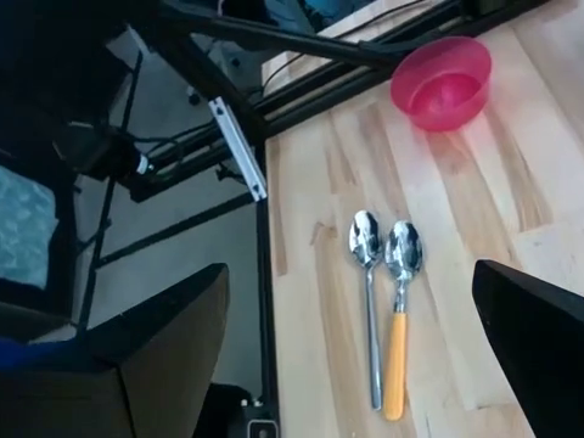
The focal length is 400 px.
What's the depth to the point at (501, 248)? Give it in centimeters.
36.7 centimeters.

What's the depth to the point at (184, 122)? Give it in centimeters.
247.5 centimeters.

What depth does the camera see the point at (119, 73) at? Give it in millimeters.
3281 millimeters.

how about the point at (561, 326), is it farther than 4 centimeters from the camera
Yes.

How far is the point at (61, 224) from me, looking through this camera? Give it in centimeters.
243.9 centimeters.

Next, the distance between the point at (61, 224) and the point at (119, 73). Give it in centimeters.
147.0 centimeters.

